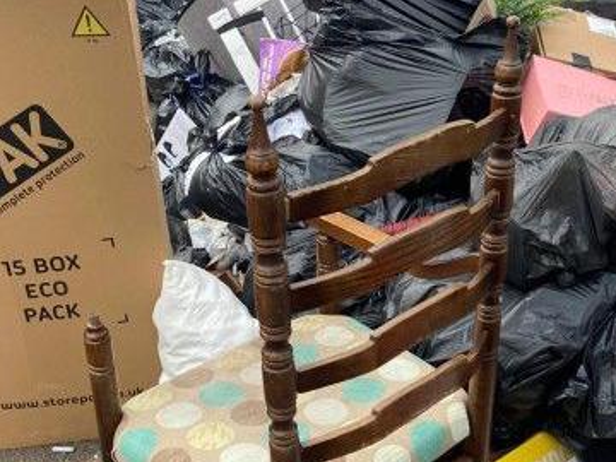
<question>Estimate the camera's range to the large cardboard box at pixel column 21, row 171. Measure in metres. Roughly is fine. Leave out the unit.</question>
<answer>2.1</answer>
